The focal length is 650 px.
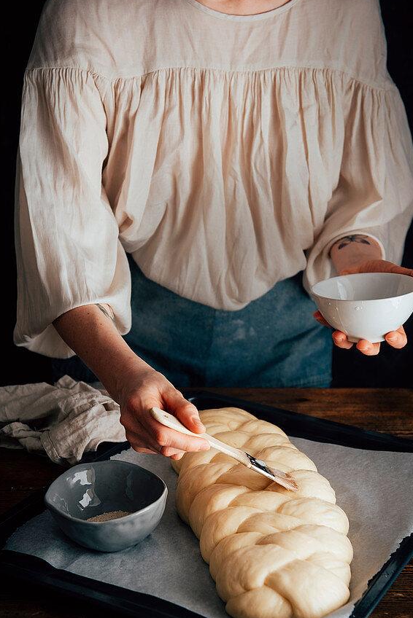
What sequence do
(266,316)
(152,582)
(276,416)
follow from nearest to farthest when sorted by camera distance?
1. (152,582)
2. (276,416)
3. (266,316)

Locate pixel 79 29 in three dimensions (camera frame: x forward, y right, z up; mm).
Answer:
(1310, -253, 555)

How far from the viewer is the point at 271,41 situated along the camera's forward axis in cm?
142

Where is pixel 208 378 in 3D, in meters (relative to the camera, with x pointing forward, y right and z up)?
(1.67, 0.00, -0.18)

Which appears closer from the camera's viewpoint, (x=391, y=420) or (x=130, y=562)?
(x=130, y=562)

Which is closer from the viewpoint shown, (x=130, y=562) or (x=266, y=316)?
(x=130, y=562)

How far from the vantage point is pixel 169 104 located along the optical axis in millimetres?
1393

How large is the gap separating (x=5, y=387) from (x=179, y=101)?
713mm

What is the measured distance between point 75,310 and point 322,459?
1.76 ft

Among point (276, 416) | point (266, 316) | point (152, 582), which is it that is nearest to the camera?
point (152, 582)

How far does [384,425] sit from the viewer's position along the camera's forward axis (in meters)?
1.33

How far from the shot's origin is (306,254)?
1589 mm

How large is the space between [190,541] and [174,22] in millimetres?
1029

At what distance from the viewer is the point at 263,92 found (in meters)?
1.42

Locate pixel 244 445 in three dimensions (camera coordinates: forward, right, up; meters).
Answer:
(1.13, 0.07, -0.24)

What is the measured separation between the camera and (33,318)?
1.29 meters

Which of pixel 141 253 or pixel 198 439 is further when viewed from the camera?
pixel 141 253

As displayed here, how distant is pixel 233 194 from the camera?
4.75 ft

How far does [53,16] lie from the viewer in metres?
1.32

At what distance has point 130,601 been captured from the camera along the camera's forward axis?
812 mm

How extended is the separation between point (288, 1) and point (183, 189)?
1.52 ft

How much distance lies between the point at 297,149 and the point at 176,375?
0.64 m

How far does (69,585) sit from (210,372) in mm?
868
